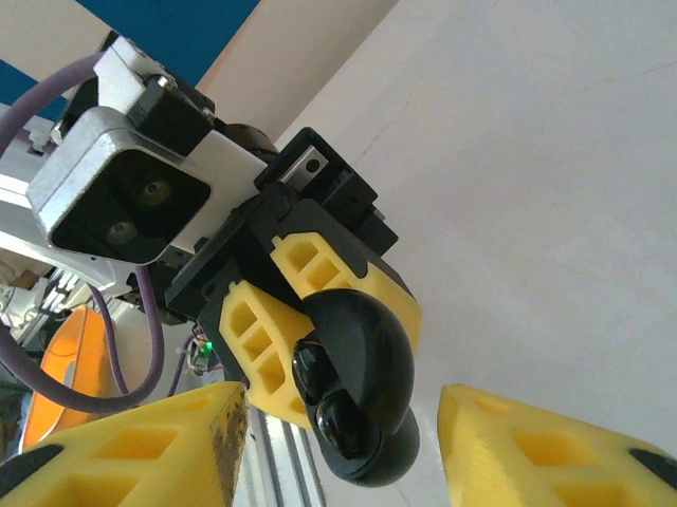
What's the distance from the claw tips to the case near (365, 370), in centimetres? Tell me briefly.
The distance separating the case near (365, 370) from the fingertips is 0.9 centimetres.
